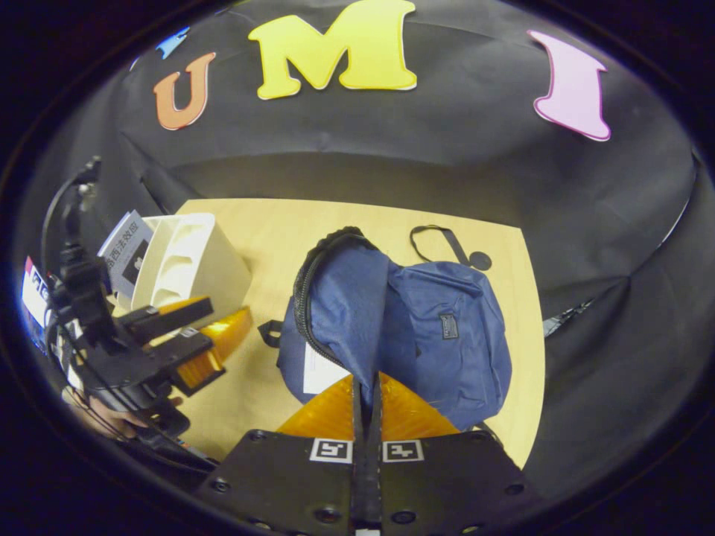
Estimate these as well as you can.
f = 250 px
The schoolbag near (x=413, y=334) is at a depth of 0.365 m.
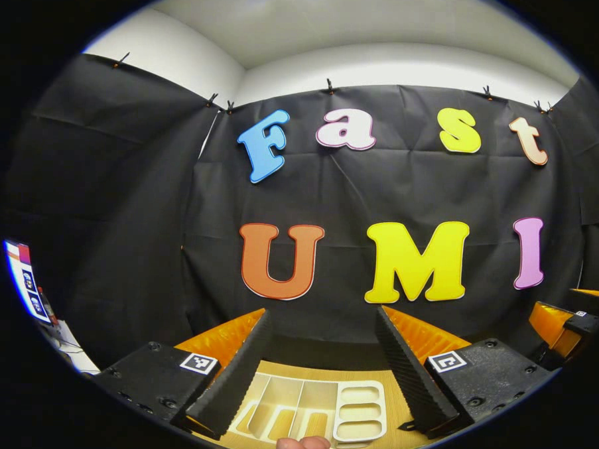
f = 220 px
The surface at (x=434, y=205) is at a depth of 0.537 m.
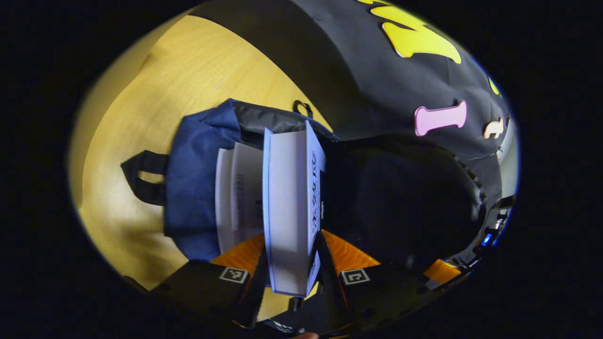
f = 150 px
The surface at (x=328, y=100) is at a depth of 0.447 m.
